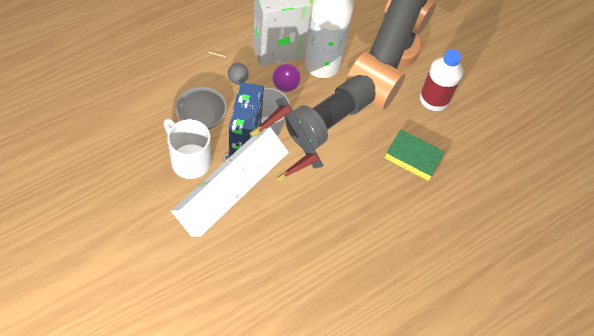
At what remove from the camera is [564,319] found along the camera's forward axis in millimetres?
1240

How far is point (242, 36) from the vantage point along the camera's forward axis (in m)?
1.489

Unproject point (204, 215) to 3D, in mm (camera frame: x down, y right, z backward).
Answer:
(68, -131, -1006)

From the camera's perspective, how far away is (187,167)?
50.15 inches

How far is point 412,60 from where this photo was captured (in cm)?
147.1

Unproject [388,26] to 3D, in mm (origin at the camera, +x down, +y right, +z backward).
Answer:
(-240, 155, -1208)

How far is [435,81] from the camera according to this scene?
53.59 inches

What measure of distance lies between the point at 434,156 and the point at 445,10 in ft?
1.303

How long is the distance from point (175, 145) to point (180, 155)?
3.25 inches

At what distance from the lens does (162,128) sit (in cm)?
136.3

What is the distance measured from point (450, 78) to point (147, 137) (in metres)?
0.587

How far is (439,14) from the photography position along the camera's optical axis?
156.2 cm

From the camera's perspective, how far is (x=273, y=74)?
140.1 cm

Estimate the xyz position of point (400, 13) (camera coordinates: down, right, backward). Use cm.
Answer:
(-26.4, 17.7, -121.3)

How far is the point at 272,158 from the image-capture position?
1067mm
